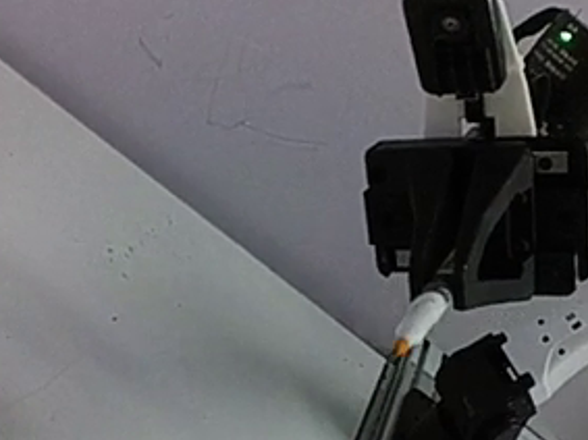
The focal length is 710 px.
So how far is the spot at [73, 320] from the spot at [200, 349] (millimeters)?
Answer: 123 mm
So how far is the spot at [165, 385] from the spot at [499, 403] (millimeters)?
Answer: 284 mm
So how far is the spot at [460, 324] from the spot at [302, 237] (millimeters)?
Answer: 212 mm
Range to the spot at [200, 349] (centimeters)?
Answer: 63.4 cm
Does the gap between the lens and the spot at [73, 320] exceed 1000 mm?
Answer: no
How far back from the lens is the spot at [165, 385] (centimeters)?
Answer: 57.5 cm
